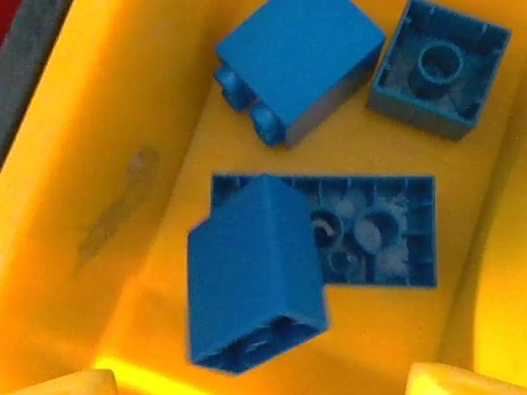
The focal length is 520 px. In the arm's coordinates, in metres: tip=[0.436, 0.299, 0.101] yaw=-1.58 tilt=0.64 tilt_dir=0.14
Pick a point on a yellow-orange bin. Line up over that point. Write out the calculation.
Yellow-orange bin: pixel (163, 8)
Spot straight below the gripper: (287, 349)
Error right in the image ≈ -0.023 m
Error up in the image ≈ 0.085 m
Image right, in the arm's axes = (cos(yaw), sin(yaw)) = (cos(-1.58), sin(-1.58)) = (-0.009, -1.000)
Image up, in the arm's axes = (-sin(yaw), cos(yaw)) = (1.000, -0.009)
Move = error right * image right + error up * image up = -0.023 * (-0.009, -1.000) + 0.085 * (1.000, -0.009) = (0.085, 0.022) m
Target = tip + move = (0.436, 0.299) + (0.085, 0.022) = (0.521, 0.321) m
Distance to move = sqrt(0.085^2 + 0.022^2) = 0.088 m
Already lined up (within 0.02 m)? 0.088 >= 0.02, so no
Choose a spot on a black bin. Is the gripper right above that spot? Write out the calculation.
Black bin: pixel (12, 85)
Spot straight below the gripper: (287, 349)
Error right in the image ≈ -0.050 m
Error up in the image ≈ 0.061 m
Image right, in the arm's axes = (cos(yaw), sin(yaw)) = (cos(-1.58), sin(-1.58)) = (-0.009, -1.000)
Image up, in the arm's axes = (-sin(yaw), cos(yaw)) = (1.000, -0.009)
Move = error right * image right + error up * image up = -0.050 * (-0.009, -1.000) + 0.061 * (1.000, -0.009) = (0.061, 0.049) m
Target = tip + move = (0.436, 0.299) + (0.061, 0.049) = (0.497, 0.348) m
Distance to move = sqrt(0.061^2 + 0.049^2) = 0.078 m
Lined up (within 0.02 m)? 0.078 >= 0.02, so no
